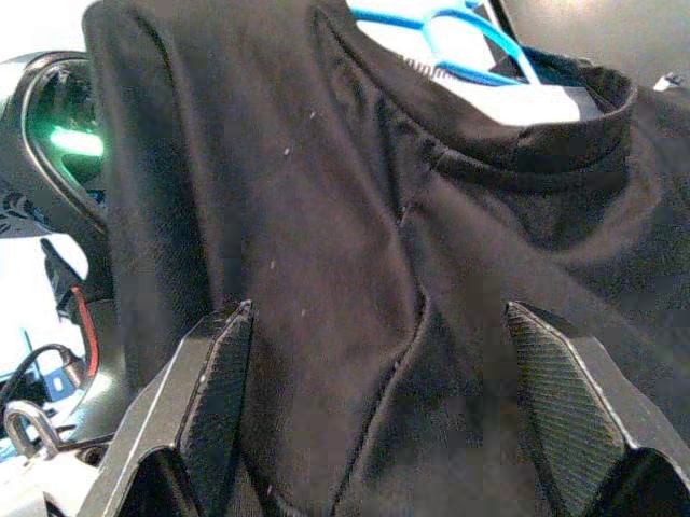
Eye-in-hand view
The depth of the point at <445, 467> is 4 in.
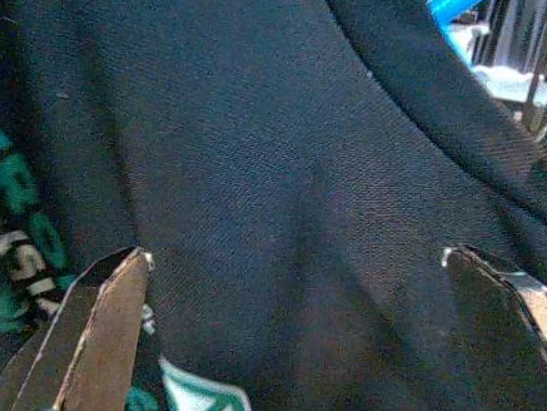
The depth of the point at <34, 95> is 5 in.
